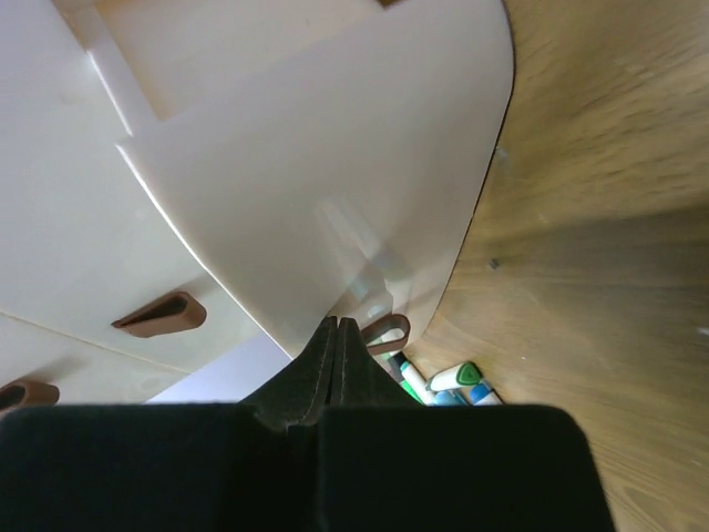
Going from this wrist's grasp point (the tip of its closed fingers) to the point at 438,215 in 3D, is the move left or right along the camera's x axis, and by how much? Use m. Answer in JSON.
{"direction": "right", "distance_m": 0.030}

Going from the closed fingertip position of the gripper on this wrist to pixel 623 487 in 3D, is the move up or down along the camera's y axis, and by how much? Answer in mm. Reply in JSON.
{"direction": "down", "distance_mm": 58}

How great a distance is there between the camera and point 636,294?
96 mm

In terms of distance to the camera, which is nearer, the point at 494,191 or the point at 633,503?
the point at 494,191

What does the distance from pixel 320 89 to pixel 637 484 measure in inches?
6.21

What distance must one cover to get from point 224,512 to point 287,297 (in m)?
0.094

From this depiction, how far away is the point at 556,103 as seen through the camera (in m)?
0.087

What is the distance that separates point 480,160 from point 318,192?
47mm

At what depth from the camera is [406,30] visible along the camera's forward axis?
0.082 meters

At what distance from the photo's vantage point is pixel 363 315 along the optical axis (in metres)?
0.160

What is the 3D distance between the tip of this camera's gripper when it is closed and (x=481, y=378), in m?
0.117

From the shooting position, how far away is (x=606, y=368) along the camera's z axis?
0.123 metres

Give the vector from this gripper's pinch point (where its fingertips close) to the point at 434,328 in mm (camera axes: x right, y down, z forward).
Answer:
(54, 18, 120)

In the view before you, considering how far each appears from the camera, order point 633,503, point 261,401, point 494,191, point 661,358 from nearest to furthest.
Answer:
1. point 261,401
2. point 661,358
3. point 494,191
4. point 633,503

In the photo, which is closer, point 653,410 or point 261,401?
point 261,401

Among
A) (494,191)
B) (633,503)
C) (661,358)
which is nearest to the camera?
(661,358)

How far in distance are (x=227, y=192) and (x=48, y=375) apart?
0.179 m

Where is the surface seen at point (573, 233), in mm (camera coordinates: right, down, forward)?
(52, -8, 104)

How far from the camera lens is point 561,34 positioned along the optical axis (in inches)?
3.05

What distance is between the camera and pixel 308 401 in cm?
7.8

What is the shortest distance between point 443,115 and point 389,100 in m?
0.015

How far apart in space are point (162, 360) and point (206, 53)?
0.227 m

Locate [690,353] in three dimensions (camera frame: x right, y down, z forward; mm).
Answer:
(70, 18, 91)

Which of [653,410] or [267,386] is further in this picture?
[653,410]

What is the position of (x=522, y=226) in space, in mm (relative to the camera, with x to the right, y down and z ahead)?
(46, -12, 122)

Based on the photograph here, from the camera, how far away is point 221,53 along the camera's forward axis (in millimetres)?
93

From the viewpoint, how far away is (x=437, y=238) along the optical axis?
144 millimetres
